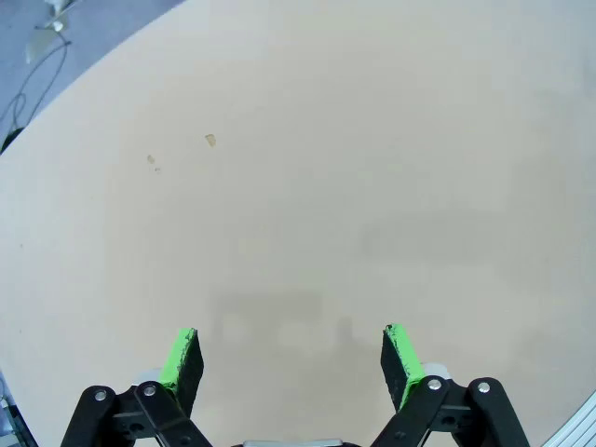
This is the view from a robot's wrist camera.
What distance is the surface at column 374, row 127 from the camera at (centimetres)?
26.2 centimetres.
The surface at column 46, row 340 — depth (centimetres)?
25.2 centimetres.
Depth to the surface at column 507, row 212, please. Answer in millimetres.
247 millimetres.
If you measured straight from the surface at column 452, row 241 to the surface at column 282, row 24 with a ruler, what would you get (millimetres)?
248 millimetres.
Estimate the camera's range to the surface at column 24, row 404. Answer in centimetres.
24.3 centimetres.
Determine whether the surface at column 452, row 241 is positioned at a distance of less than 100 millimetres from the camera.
No.
